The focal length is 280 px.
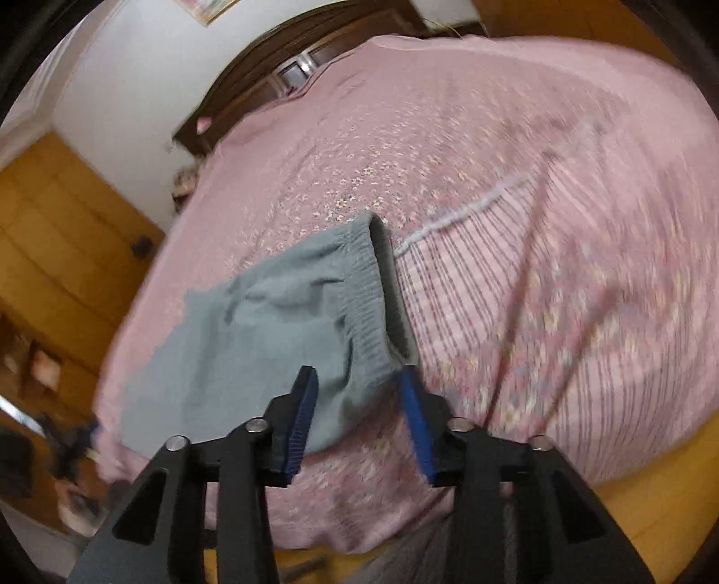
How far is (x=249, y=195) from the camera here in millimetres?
592

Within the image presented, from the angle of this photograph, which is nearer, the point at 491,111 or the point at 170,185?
the point at 491,111

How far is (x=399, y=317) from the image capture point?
19.5 centimetres

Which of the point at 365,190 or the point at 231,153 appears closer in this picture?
the point at 365,190

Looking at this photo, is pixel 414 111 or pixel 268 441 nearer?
pixel 268 441

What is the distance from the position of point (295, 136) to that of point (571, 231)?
758mm

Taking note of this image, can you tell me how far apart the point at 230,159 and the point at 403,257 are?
154.5 centimetres

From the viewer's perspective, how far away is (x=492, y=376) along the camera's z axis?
0.14 m

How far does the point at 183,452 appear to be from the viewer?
0.06m

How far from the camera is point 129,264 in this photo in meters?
2.12

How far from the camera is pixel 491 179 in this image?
0.21 meters

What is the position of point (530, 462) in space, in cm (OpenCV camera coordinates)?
(4.9, 4.6, 5.8)

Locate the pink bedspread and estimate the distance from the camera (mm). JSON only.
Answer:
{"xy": [517, 189], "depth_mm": 190}

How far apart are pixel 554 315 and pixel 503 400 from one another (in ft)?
0.19

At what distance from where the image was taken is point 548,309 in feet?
0.45

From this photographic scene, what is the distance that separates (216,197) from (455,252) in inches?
37.68

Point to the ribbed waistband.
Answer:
(373, 292)

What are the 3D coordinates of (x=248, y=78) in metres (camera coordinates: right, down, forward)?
(-0.900, -1.821, 1.572)

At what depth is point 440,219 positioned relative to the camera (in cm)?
22.1
